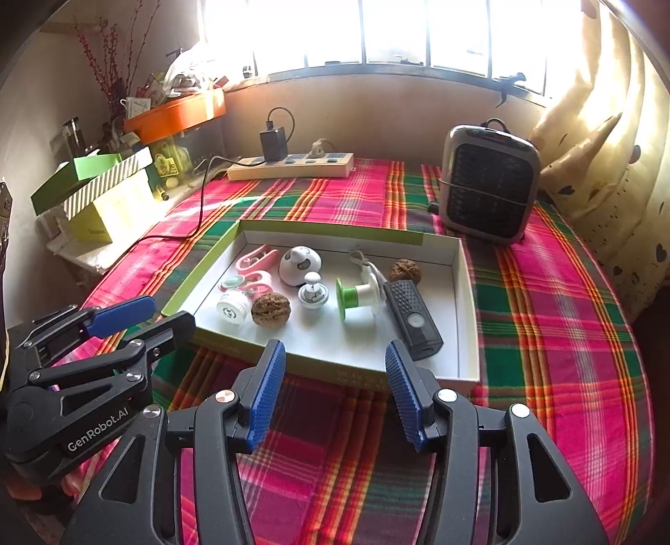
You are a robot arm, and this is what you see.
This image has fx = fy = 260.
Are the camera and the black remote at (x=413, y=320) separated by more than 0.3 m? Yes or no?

no

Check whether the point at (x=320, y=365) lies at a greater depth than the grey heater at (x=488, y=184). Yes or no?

no

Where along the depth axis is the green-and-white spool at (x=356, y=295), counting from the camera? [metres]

approx. 0.197 m

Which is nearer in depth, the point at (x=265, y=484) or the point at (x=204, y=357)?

the point at (x=265, y=484)

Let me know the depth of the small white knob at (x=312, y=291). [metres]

approx. 0.209 m

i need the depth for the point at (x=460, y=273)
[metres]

approx. 0.207 m

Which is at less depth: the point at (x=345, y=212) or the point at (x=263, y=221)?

the point at (x=263, y=221)

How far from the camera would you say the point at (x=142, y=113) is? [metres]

approx. 0.380 m

